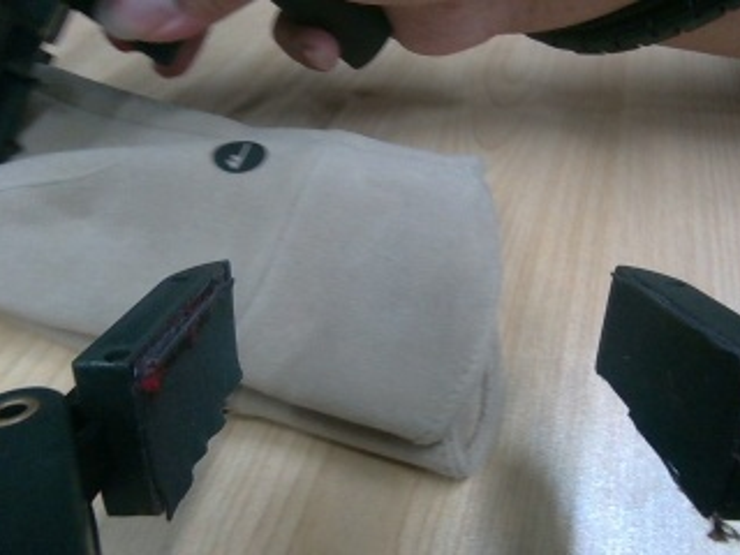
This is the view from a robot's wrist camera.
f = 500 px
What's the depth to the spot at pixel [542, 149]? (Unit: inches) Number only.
7.4
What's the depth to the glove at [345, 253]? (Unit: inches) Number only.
5.1
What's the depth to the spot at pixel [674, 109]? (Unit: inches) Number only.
7.9
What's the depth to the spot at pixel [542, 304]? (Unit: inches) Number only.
5.7
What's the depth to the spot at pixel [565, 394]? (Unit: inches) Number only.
4.9
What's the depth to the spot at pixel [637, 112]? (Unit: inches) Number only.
7.9
